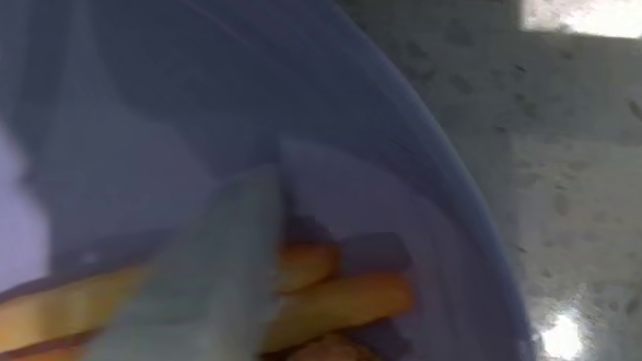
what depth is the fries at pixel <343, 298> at The fries at pixel <343, 298> sits about 13.2 cm away.
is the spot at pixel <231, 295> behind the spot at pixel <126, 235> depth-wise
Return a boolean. false
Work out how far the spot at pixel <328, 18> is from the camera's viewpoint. About 11.8 cm.
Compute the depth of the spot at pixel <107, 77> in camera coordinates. Its depth is about 12.9 cm.
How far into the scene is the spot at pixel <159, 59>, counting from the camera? The camera is 12.6 cm from the spot at pixel <159, 59>.
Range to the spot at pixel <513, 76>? Looks like 12.0 cm.
